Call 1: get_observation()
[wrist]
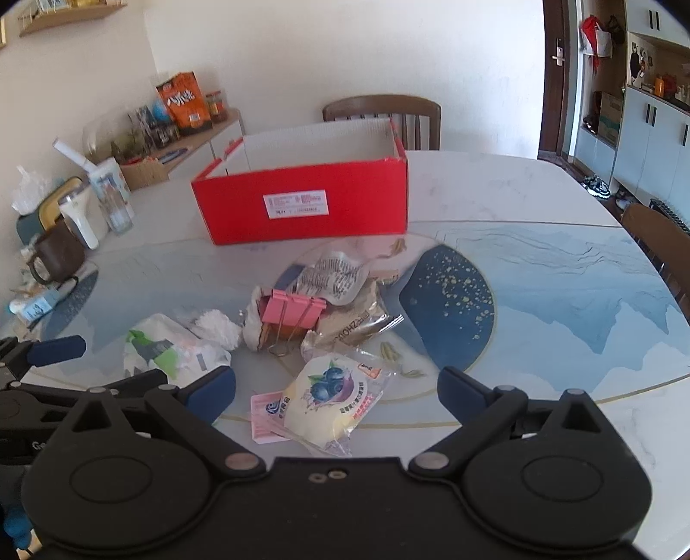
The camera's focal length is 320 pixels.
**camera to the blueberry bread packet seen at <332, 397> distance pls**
217mm

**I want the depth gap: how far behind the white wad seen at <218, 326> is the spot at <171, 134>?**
714mm

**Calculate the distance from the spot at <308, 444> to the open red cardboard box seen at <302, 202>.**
283mm

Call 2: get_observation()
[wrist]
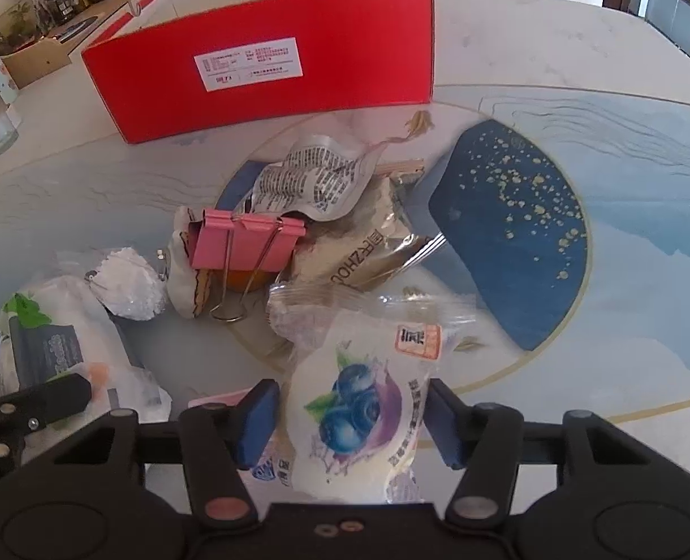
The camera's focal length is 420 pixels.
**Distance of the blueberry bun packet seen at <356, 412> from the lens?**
132mm

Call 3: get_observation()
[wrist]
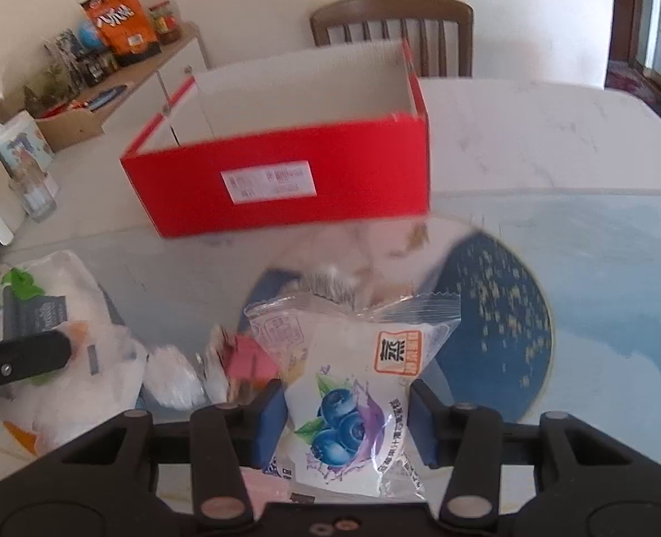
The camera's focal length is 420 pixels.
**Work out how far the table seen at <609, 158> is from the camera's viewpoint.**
404mm

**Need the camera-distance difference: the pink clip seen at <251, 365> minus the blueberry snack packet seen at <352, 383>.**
111mm

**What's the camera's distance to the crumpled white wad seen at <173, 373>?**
281mm

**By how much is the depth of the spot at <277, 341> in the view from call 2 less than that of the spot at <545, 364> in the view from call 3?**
44mm

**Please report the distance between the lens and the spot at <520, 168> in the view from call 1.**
549mm

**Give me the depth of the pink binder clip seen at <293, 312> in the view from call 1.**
279mm

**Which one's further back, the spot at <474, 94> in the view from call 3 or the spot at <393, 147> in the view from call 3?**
The spot at <474, 94> in the view from call 3

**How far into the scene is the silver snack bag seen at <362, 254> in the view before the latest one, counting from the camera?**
203mm

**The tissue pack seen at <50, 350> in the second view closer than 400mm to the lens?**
Yep

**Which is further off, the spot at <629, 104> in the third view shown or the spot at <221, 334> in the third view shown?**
The spot at <629, 104> in the third view shown

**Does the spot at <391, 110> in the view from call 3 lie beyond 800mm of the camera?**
Nope

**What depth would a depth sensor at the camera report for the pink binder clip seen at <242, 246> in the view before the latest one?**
197mm

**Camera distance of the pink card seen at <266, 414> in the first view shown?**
223mm

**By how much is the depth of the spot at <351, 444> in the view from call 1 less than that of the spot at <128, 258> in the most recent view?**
199mm

